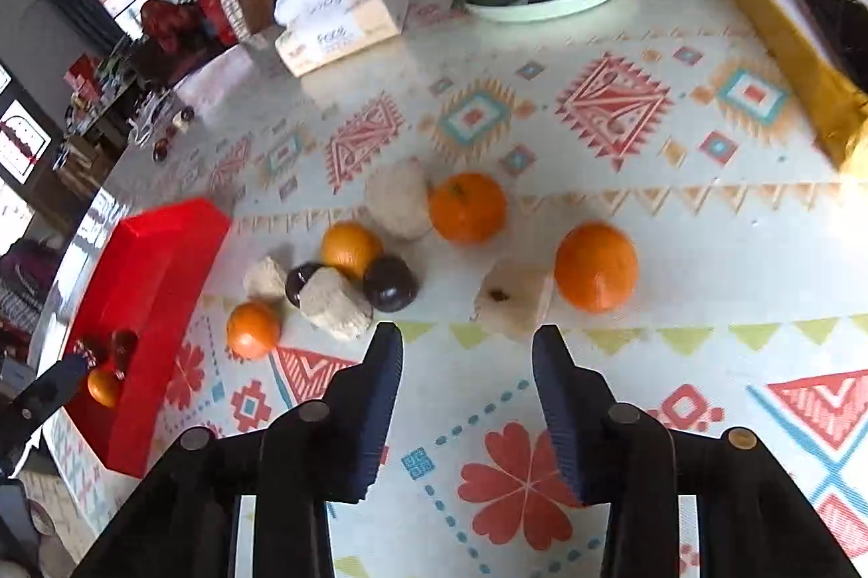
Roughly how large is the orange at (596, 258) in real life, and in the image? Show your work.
Real size ≈ 3.5 cm
Opposite edges: (596, 221), (596, 312)
Size in pixels = 312 − 221 = 91 px
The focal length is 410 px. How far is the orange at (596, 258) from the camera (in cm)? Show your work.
Distance from the camera = focal length × real size ÷ size in pixels = 410 × 3.5 ÷ 91 = 15.8 cm
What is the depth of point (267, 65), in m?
0.54
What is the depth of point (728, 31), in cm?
23.1
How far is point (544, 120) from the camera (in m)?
0.24
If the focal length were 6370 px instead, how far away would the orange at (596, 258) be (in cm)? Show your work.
Distance from the camera = focal length × real size ÷ size in pixels = 6370 × 3.5 ÷ 91 = 245.0 cm
